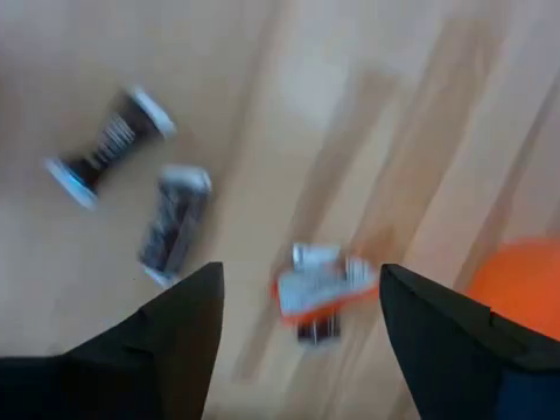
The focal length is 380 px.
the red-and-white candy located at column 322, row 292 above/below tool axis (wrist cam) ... down 8 centimeters
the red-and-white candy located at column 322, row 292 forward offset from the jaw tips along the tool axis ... 12 centimeters
